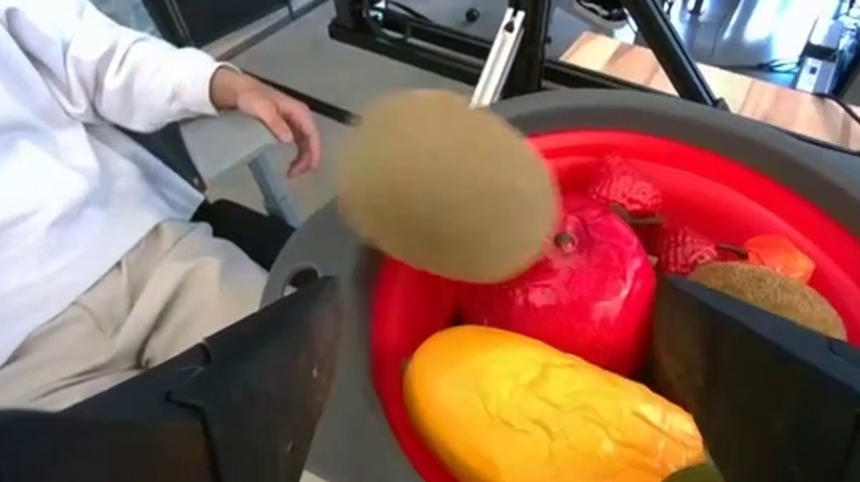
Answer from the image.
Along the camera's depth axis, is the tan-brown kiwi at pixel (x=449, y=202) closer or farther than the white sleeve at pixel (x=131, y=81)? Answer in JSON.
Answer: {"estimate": "closer"}
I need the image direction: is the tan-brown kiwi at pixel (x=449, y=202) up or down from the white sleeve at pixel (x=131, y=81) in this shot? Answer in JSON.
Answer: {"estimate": "down"}
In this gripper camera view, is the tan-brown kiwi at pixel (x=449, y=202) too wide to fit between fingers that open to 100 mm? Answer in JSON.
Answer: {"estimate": false}
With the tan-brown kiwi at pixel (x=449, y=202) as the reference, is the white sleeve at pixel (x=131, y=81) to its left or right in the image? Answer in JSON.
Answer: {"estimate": "left"}
